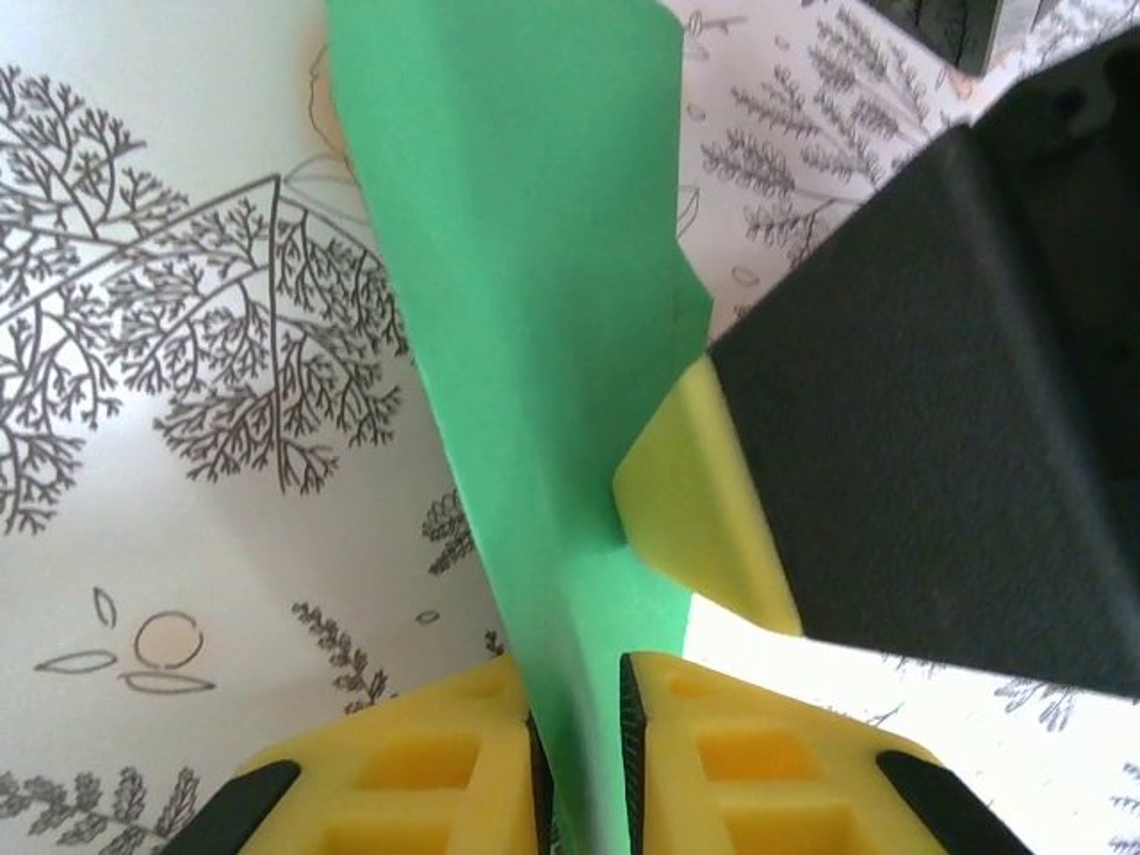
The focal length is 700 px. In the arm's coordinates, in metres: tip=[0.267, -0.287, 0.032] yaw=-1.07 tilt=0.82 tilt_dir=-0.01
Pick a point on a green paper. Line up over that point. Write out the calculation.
Green paper: pixel (508, 123)
Where the gripper would land: (571, 678)
Error right in the image ≈ -0.008 m
Error up in the image ≈ 0.092 m
Image right, in the arm's axes = (cos(yaw), sin(yaw)) = (cos(-1.07), sin(-1.07)) = (0.480, -0.877)
Image up, in the arm's axes = (-sin(yaw), cos(yaw)) = (0.877, 0.480)
Move = error right × image right + error up × image up = -0.008 × (0.480, -0.877) + 0.092 × (0.877, 0.480) = (0.077, 0.051) m
Target = tip + move = (0.267, -0.287) + (0.077, 0.051) = (0.344, -0.236) m
Length of the move = √(0.077² + 0.051²) = 0.092 m
Already lined up (within 0.02 m)? 0.092 ≥ 0.02, so no
